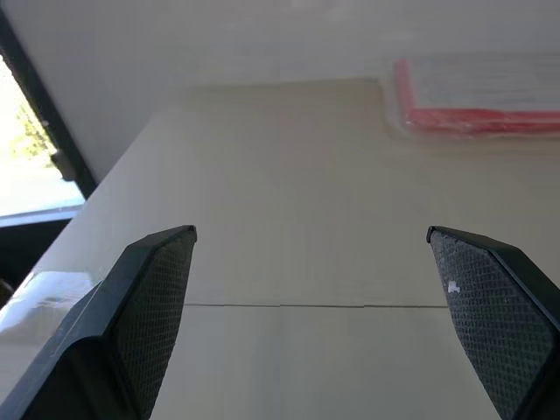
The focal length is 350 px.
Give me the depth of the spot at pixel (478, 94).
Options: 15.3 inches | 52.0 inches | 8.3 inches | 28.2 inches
15.3 inches
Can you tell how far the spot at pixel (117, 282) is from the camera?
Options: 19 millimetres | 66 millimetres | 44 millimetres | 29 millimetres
66 millimetres
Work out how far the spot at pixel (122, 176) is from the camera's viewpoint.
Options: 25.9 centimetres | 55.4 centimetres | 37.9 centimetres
37.9 centimetres
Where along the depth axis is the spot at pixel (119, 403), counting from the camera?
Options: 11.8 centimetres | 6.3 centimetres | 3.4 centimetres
6.3 centimetres
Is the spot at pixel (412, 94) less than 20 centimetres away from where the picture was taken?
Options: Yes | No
No
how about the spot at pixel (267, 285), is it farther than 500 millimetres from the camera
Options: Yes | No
No
